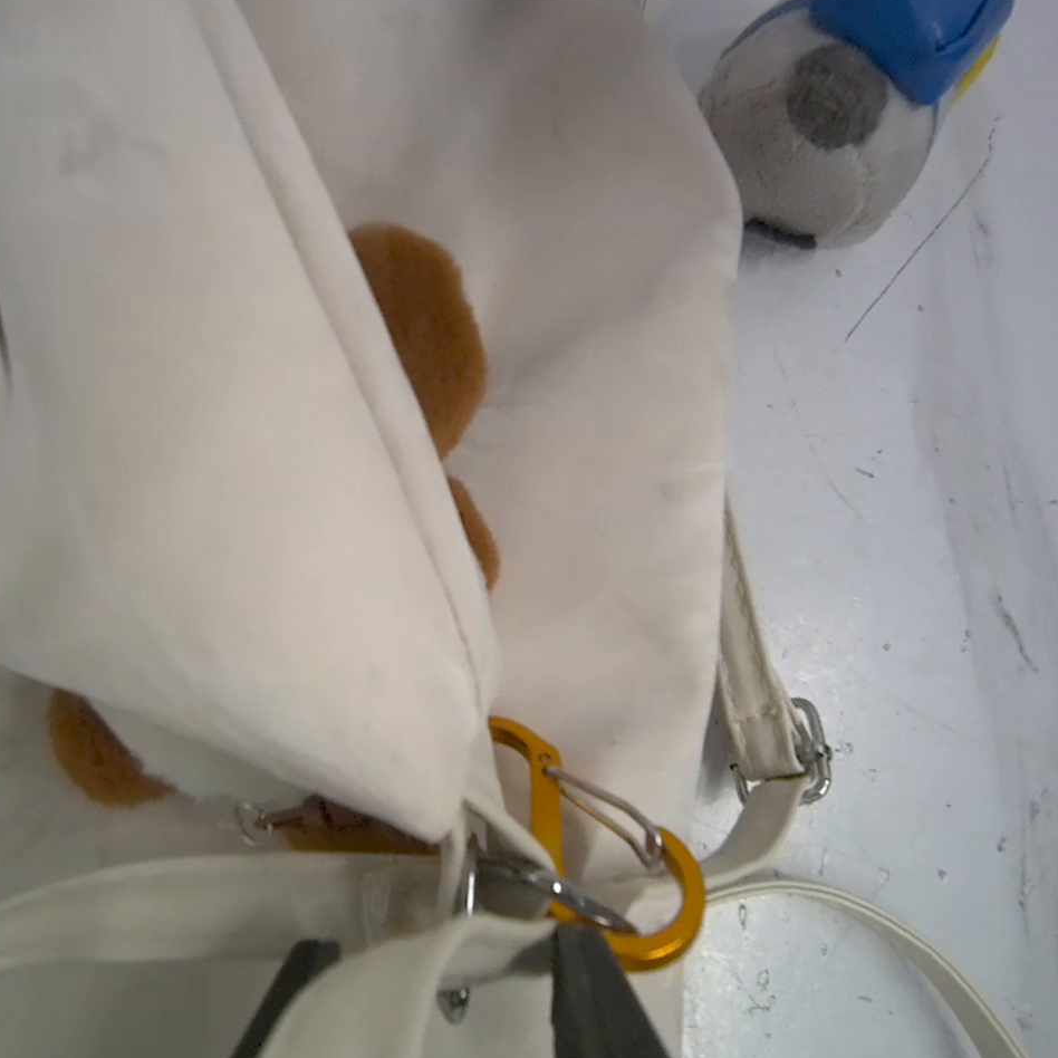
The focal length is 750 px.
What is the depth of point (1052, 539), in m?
0.205
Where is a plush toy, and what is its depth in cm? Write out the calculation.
Location: (838, 83)
Edges: (769, 9), (943, 114)
Apparent span = sqrt((943 - 769)**2 + (114 - 9)**2) = 203 px
Actual span ~ 4.9 cm
Distance from the camera = focal length * actual span / apparent span = 750 * 4.9 / 203 = 18.1 cm
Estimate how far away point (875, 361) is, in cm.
21.2
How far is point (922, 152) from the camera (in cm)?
18.7
